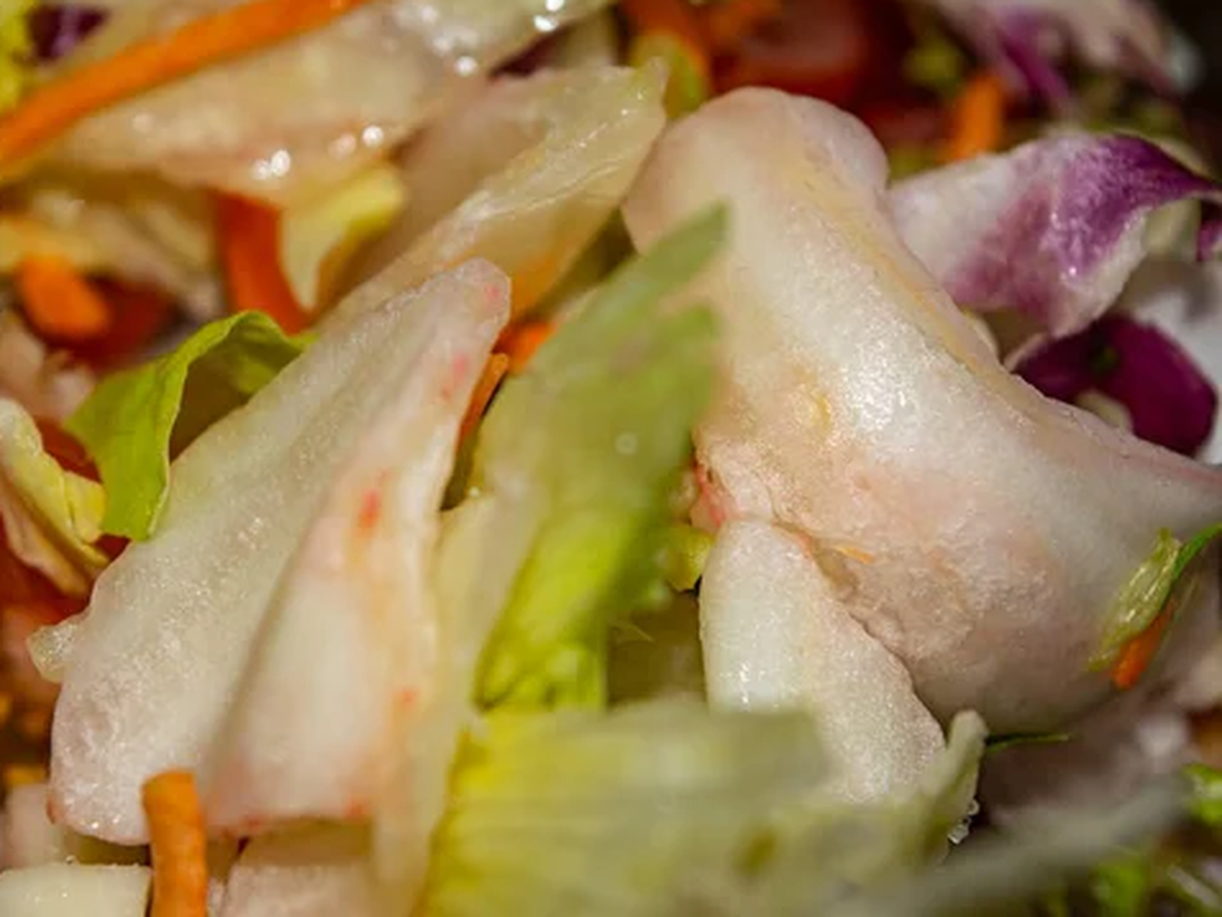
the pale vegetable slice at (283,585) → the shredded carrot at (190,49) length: 6.5cm
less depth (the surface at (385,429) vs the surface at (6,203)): The surface at (385,429)
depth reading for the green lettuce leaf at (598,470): 19.4cm
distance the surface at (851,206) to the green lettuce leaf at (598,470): 4.4cm
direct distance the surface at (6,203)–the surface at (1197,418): 11.0cm
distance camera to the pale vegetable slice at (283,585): 20.0cm
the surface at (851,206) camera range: 22.6cm
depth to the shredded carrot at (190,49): 24.6cm
